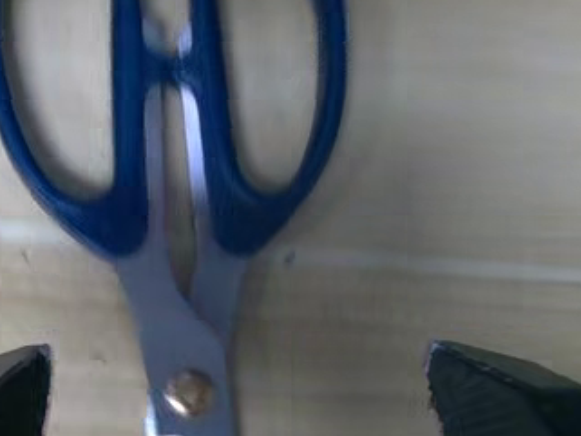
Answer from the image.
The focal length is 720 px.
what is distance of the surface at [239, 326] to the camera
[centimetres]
15.7
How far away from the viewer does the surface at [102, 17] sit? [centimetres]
16.9
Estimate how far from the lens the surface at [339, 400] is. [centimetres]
15.8
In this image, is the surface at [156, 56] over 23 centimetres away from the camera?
No
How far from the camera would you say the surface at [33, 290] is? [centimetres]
14.7
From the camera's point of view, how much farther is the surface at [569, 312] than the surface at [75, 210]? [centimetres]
3.0
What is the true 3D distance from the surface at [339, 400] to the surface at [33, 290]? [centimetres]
7.1
